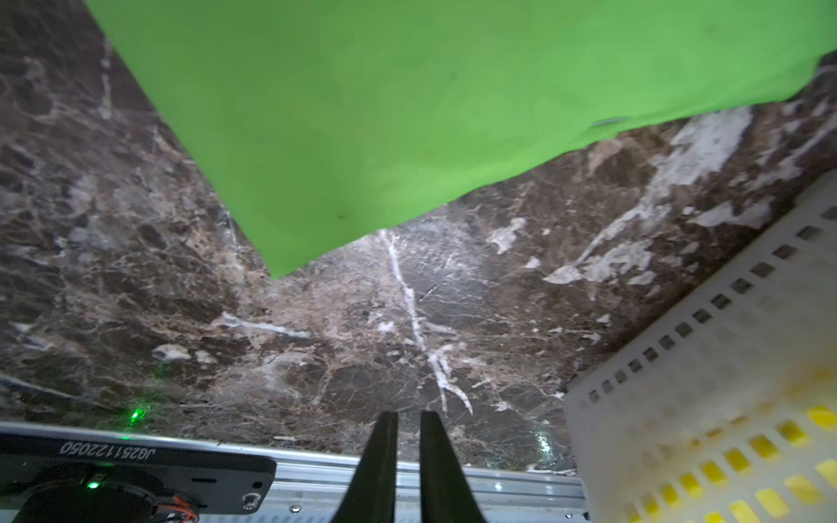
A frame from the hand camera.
(1) how much do we shift the wrist sideways to center the fingers on the low white perforated basket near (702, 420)
Measure in centimeters.
Solution: 13.9 right
(2) What's the depth of the low white perforated basket in this frame? Measure in centimeters. Leave out the unit.
Solution: 13.9
